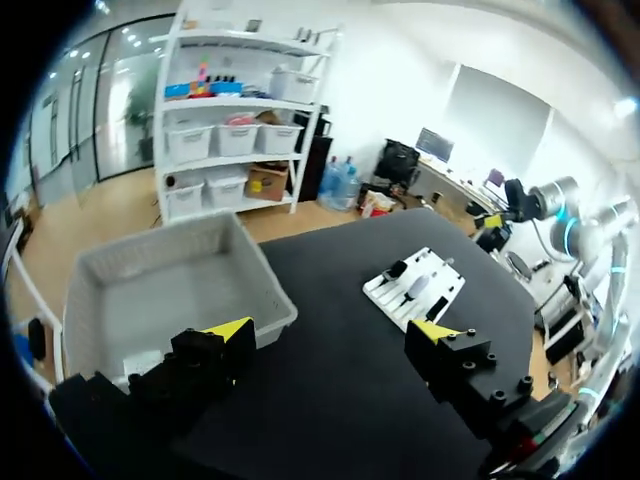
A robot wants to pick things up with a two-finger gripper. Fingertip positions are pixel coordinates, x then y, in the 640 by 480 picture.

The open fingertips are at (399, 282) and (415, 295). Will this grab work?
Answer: No

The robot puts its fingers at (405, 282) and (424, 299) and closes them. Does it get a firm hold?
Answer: Yes

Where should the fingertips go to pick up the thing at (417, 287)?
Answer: [[406, 284], [423, 298]]

